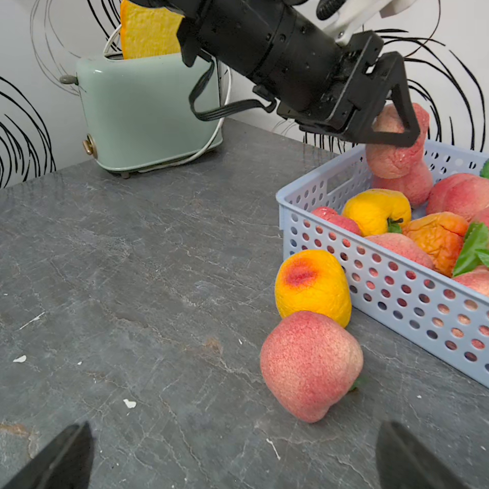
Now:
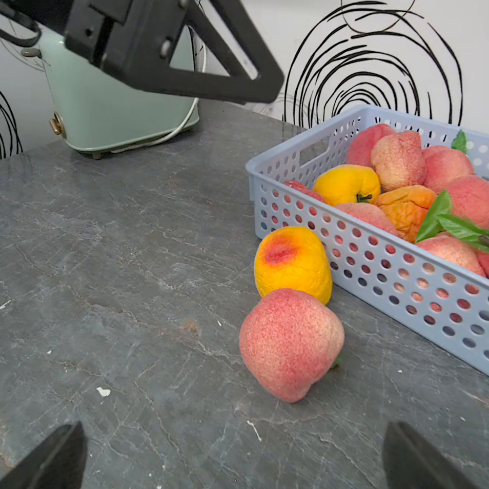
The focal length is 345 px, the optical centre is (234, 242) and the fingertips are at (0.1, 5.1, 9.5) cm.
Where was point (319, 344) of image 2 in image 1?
[339, 367]
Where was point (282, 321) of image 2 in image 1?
[302, 343]
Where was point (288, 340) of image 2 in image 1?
[308, 361]
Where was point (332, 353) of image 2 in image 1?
[351, 376]
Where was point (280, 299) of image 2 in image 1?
[300, 321]
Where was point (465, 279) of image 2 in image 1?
out of view
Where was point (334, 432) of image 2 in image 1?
[352, 455]
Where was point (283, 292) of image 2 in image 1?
[303, 315]
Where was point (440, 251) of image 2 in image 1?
[481, 287]
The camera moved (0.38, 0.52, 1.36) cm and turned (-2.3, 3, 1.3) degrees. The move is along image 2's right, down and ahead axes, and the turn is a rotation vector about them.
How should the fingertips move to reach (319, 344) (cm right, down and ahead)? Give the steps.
Match in image 1: (339, 367)
Lens distortion: small
Without the rotation = (339, 367) rotated by (2.3, -3, -1.3) degrees = (321, 348)
Parallax in y = 348 - 344 = 4 px, too small to triangulate
Depth ~ 21.5 cm
Right of the camera ~ 5.4 cm
Down from the camera ~ 5.9 cm
From the fingertips = (right, down, depth) - fingertips = (5.4, 5.9, 21.5) - (0.1, 5.1, 9.5) = (5.3, 0.8, 12.0) cm
Between the fingers? no
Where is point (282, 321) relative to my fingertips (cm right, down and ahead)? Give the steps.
Match in image 1: (302, 343)
Lens distortion: small
Without the rotation = (302, 343) rotated by (2.3, -3, -1.3) degrees = (285, 326)
Parallax in y = 326 - 321 = 5 px, too small to triangulate
Depth ~ 22.2 cm
Right of the camera ~ 3.1 cm
Down from the camera ~ 4.7 cm
From the fingertips = (right, down, depth) - fingertips = (3.1, 4.7, 22.2) - (0.1, 5.1, 9.5) = (3.0, -0.4, 12.7) cm
Between the fingers? no
